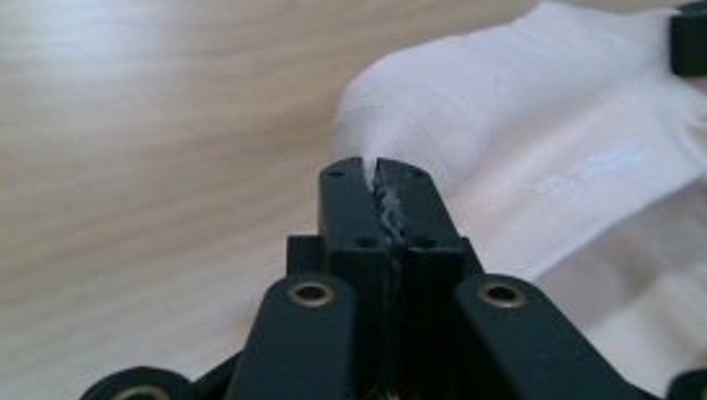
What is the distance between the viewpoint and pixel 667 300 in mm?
223

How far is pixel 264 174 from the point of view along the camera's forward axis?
203 millimetres

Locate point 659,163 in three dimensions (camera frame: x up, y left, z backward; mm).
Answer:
(11, -91, -173)

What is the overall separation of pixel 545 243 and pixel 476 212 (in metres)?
0.020

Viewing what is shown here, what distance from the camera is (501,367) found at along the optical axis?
6.2 cm

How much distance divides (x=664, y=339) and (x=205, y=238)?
0.563 ft

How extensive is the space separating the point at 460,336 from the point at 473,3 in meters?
0.296

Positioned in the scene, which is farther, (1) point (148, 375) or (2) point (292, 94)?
(2) point (292, 94)

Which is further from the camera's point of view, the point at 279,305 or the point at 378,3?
the point at 378,3

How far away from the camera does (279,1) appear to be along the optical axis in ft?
0.899

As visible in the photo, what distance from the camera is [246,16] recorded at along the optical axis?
0.258m

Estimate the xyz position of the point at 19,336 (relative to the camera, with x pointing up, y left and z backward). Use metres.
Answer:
(-0.036, 0.089, -0.142)

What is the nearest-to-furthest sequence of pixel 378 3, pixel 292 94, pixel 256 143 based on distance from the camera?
pixel 256 143 → pixel 292 94 → pixel 378 3

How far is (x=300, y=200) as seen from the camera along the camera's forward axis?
0.201 meters

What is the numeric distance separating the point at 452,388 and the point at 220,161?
0.468 ft

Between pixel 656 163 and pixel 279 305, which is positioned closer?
pixel 279 305

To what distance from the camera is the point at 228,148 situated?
0.205 meters

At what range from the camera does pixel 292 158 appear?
8.36 inches

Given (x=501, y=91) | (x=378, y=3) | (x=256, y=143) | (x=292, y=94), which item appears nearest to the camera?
(x=501, y=91)

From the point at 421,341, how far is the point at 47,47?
0.195m

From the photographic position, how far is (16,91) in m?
0.191

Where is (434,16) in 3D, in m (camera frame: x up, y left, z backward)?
(0.100, -0.044, -0.310)

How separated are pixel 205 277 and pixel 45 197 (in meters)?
0.057
